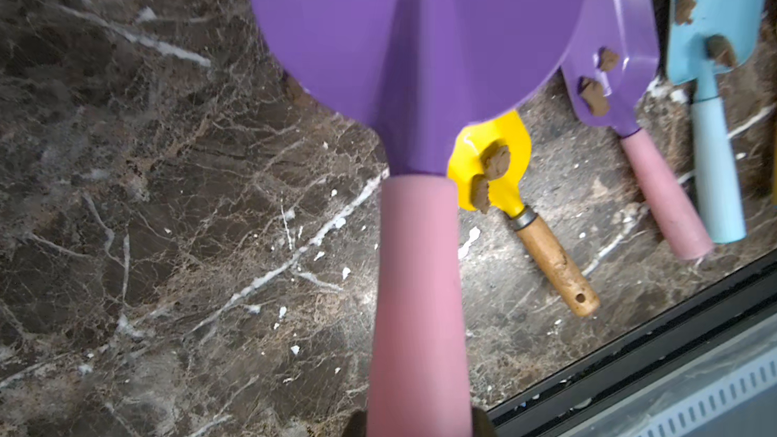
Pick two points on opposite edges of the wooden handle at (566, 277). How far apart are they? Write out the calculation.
True size ≈ 7.9 cm
Endpoints: (527, 224), (592, 312)
Size in pixels = √((592 - 527)² + (312 - 224)²) = 109 px
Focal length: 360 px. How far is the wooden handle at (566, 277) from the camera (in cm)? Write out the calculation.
Depth = focal length · true size / size in pixels = 360 · 7.9 / 109 = 26.1 cm
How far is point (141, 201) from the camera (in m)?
0.236
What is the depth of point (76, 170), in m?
0.227
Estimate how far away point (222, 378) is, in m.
0.269
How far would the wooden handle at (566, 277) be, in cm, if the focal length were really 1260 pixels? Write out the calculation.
Depth = focal length · true size / size in pixels = 1260 · 7.9 / 109 = 91.3 cm
